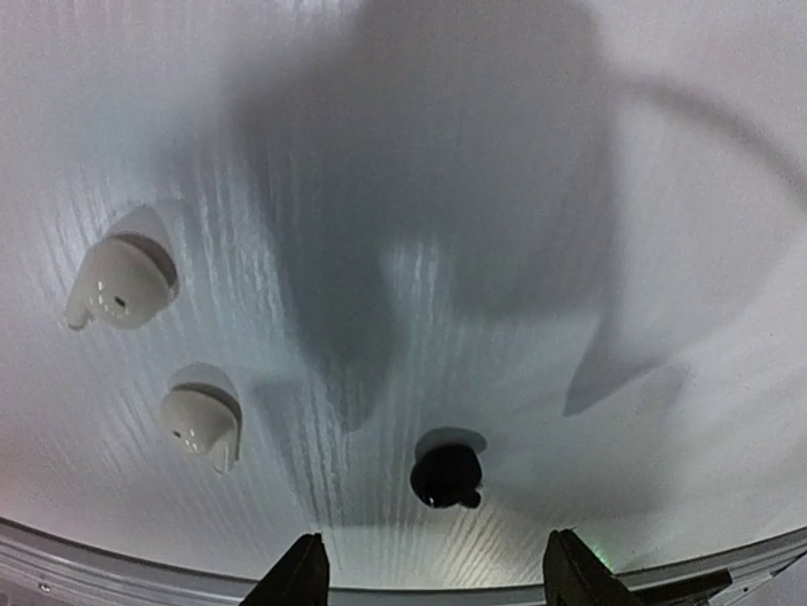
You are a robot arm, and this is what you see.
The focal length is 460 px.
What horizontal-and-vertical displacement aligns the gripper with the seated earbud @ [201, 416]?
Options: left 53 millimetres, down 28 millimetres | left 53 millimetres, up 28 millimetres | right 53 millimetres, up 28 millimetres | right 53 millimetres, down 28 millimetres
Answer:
left 53 millimetres, up 28 millimetres
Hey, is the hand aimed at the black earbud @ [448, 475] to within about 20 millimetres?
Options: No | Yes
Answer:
Yes
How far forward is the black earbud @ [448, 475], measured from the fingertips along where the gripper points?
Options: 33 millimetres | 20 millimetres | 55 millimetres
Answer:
20 millimetres
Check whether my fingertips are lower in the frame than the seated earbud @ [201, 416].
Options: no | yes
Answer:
yes
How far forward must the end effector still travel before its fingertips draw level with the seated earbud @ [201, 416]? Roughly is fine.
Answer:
13 millimetres.
